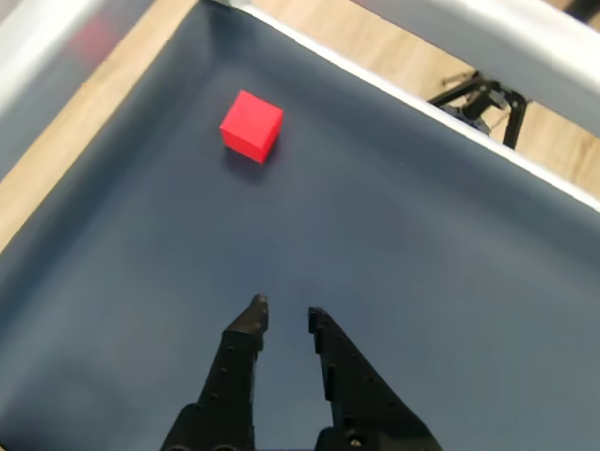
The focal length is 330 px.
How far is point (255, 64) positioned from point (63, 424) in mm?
273

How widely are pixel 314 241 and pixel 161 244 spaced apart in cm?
10.5

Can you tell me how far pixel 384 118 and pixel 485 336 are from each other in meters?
0.172

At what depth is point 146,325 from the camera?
213 millimetres

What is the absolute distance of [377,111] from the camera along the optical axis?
245mm

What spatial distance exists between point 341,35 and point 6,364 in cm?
124.5

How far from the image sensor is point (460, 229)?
0.244 m

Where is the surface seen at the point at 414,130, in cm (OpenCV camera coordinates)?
(8.4, -6.9, 24.7)

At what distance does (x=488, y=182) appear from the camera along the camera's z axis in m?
0.251

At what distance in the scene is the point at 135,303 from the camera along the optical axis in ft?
0.702

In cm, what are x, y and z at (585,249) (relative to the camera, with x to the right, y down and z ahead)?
(21.2, 1.8, 25.2)

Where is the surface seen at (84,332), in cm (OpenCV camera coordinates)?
(-14.1, 7.1, 20.9)

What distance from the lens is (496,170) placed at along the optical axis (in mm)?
253

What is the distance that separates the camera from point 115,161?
0.222 meters

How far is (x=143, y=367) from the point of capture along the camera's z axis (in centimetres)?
21.0

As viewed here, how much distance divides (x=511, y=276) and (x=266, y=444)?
207mm

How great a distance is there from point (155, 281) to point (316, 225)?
11.6 centimetres

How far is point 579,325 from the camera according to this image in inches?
9.58
